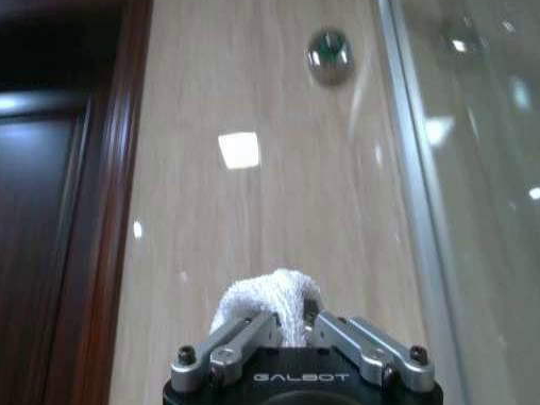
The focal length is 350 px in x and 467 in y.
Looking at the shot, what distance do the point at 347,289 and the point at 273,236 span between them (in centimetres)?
12.0

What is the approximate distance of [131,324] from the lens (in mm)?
504

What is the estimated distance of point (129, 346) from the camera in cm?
49.6

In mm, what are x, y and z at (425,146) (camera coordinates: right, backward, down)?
(226, -501, -61)

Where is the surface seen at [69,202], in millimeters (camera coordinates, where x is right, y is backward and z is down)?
(-372, -644, 0)

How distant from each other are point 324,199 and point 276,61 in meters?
0.213

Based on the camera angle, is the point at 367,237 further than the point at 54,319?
No

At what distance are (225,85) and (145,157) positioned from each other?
0.542ft

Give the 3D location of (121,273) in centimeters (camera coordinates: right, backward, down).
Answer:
(-22.4, -52.5, 8.1)

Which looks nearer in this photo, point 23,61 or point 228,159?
point 228,159

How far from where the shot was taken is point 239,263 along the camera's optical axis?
513mm

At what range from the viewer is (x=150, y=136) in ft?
1.938

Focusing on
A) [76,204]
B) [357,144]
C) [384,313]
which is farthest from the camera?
[76,204]

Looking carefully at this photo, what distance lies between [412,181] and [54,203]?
0.627 metres

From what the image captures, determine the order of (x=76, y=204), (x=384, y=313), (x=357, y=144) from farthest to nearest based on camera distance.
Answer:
(x=76, y=204), (x=357, y=144), (x=384, y=313)

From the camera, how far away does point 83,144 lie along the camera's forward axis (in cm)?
66.9

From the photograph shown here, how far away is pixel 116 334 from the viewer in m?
0.501

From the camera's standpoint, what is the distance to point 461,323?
42.6 centimetres

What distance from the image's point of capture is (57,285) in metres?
0.603

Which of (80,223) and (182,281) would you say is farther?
(80,223)

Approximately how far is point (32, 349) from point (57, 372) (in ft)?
0.202

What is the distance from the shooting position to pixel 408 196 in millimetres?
505

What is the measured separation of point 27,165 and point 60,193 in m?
0.097
